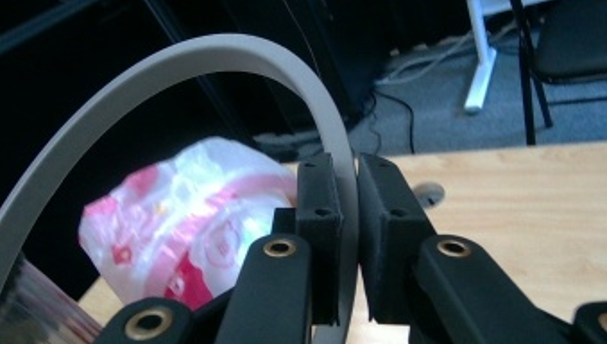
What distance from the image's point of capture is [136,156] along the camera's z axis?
1607 mm

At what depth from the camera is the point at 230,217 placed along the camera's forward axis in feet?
1.39

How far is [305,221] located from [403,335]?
353mm

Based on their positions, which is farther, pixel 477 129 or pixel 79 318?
pixel 477 129

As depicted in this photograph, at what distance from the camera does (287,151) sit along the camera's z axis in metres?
1.93

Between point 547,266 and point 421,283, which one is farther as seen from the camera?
point 547,266

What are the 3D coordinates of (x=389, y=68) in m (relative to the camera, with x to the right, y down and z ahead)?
(0.490, -0.587, 2.213)

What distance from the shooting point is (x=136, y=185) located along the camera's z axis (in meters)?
0.48

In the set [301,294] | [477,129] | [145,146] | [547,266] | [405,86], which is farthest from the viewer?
[405,86]

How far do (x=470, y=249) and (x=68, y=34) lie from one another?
1.60m

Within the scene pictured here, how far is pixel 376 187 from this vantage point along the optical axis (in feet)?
0.29

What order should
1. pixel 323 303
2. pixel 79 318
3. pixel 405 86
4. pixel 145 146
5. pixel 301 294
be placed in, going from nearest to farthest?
pixel 301 294, pixel 323 303, pixel 79 318, pixel 145 146, pixel 405 86

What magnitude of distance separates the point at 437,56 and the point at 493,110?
64.4cm

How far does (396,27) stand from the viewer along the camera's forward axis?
2225 mm

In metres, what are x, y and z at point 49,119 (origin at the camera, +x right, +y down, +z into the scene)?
(-0.841, -0.175, 1.284)

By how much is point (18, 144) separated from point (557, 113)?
181.7cm

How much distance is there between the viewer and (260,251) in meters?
0.07

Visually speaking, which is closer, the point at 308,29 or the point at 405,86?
the point at 308,29

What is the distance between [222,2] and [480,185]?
1511mm

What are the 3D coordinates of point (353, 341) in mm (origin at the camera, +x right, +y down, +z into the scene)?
(51, 174, 399)

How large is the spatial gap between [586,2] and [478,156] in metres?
0.82

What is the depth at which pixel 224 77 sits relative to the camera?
5.636 ft

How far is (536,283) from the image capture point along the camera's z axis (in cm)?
36.2
